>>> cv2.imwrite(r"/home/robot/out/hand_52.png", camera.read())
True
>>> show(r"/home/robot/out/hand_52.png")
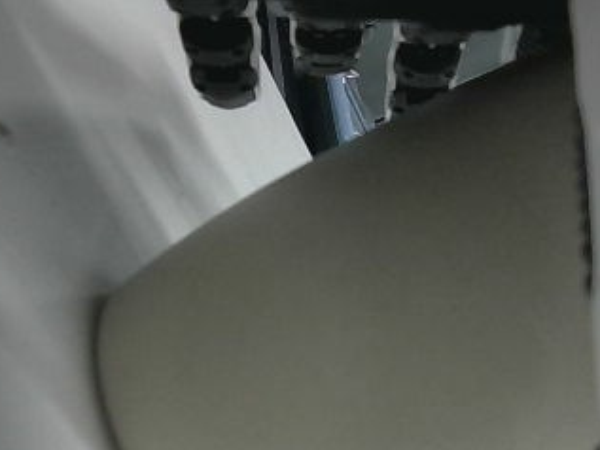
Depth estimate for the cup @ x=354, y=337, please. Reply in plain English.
Depth: 117 mm.
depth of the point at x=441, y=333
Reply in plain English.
I'd say 111 mm.
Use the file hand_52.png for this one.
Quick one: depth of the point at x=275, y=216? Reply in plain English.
Maybe 127 mm.
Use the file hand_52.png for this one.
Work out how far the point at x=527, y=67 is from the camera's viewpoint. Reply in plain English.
Estimated at 113 mm.
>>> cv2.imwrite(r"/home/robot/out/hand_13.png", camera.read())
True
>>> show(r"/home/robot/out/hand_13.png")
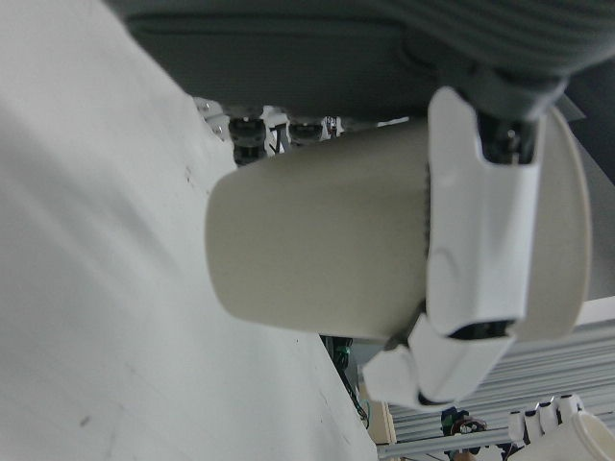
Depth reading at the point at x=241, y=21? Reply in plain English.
I'd say 78 mm.
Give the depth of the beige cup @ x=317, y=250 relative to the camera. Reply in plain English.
Approximately 113 mm.
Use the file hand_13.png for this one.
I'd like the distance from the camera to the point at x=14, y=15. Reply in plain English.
238 mm.
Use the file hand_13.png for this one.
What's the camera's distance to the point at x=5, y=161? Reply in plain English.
Around 207 mm.
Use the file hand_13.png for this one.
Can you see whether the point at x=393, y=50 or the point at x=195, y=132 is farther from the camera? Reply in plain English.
The point at x=195, y=132 is deeper.
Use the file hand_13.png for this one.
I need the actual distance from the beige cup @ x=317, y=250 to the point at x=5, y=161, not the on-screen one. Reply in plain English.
Roughly 177 mm in a straight line.
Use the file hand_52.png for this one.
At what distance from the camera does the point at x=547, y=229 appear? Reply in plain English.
It's roughly 106 mm from the lens.
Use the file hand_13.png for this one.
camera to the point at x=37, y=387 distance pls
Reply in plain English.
About 204 mm.
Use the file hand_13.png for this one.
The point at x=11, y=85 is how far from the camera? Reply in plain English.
Somewhere near 222 mm.
